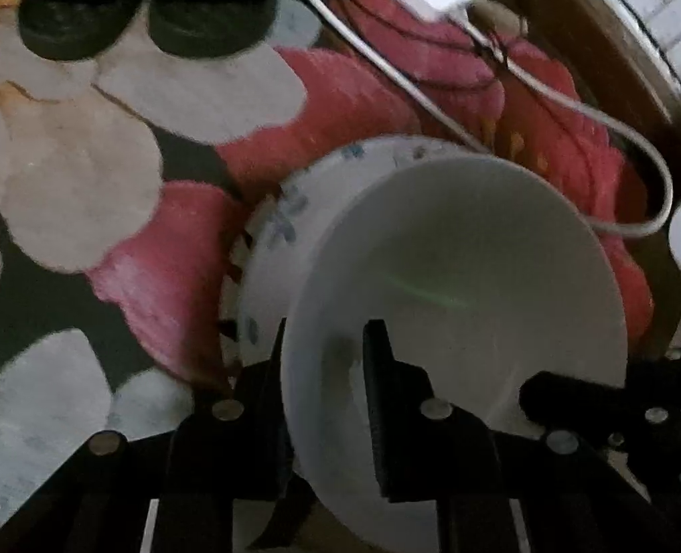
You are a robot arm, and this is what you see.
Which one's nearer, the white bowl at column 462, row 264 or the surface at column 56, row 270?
The white bowl at column 462, row 264.
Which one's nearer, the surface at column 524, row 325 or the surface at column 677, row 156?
The surface at column 524, row 325.
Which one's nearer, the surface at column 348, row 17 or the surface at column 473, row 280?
The surface at column 473, row 280.
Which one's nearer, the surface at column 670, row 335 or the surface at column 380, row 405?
The surface at column 380, row 405.
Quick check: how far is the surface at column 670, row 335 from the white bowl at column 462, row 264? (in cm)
Approximately 34.0 cm.
